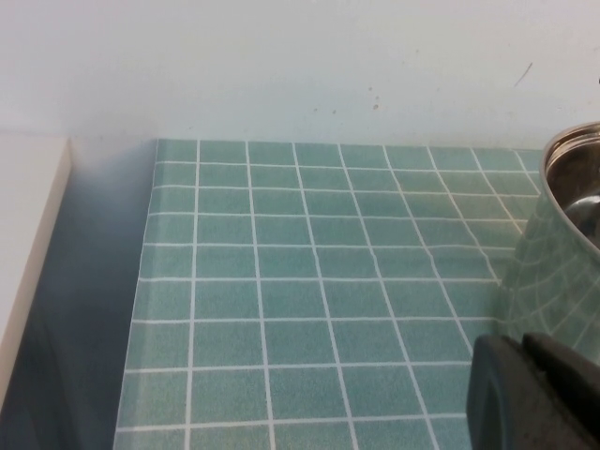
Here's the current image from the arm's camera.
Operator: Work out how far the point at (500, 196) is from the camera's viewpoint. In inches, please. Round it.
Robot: 25 inches
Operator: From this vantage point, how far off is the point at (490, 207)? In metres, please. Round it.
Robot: 0.60 metres
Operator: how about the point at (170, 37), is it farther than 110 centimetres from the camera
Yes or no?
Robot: no
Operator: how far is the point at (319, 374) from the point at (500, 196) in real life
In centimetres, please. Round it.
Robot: 33 centimetres
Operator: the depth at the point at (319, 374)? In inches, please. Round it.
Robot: 16 inches
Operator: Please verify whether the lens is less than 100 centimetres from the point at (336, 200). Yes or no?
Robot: yes
